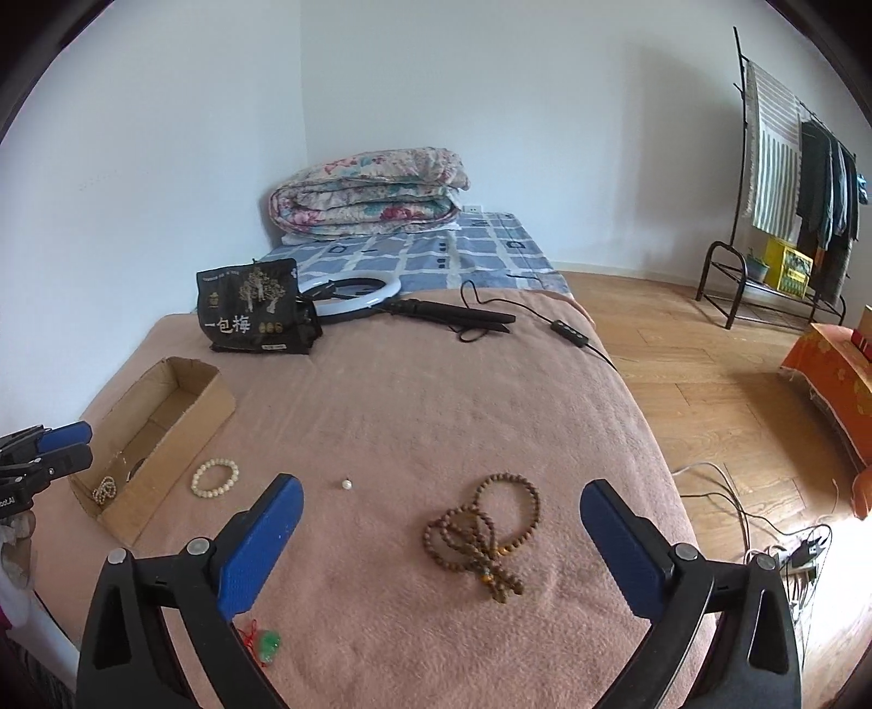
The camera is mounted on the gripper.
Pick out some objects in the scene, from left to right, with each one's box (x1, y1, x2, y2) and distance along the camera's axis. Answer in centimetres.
black snack bag: [197, 258, 322, 354], 48.0 cm
folded floral quilt: [269, 148, 469, 238], 104.7 cm
white ring light: [299, 271, 401, 317], 62.2 cm
brown wooden bead necklace: [423, 473, 541, 603], 26.6 cm

